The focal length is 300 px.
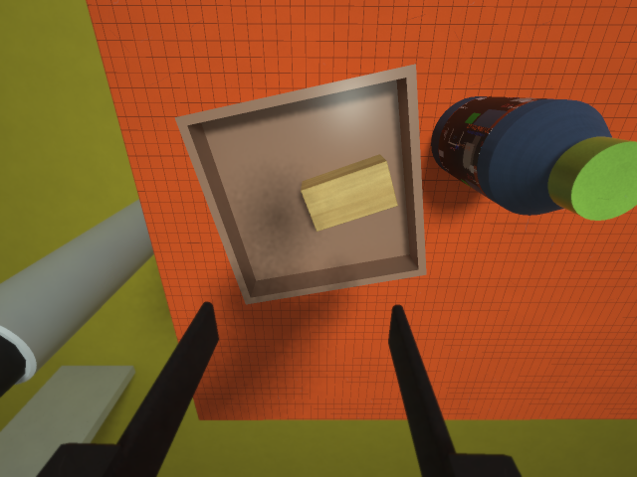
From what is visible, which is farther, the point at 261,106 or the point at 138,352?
the point at 138,352

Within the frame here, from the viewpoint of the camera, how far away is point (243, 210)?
241mm

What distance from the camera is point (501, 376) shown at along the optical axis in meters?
0.330

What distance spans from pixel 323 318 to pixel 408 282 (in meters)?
0.087

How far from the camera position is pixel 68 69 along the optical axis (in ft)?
2.981

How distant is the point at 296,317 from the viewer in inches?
11.53

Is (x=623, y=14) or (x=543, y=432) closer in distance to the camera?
(x=623, y=14)

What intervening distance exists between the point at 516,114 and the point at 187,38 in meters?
0.195

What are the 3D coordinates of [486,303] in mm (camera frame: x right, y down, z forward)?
(158, 62, 286)

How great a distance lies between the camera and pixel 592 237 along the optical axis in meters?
0.256

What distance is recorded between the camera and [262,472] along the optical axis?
186.4 cm

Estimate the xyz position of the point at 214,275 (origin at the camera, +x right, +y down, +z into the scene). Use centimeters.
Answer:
(-9.3, 3.3, 27.1)

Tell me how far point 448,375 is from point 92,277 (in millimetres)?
431

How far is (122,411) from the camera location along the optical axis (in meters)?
1.607

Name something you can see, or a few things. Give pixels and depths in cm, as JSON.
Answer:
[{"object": "bottle", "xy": [537, 155], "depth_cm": 12.9}, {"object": "tray", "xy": [296, 150], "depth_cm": 22.1}, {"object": "block", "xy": [349, 193], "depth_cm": 20.9}]

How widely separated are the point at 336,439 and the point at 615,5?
2004 mm

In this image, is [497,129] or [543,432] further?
[543,432]

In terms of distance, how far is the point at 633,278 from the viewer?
274 mm
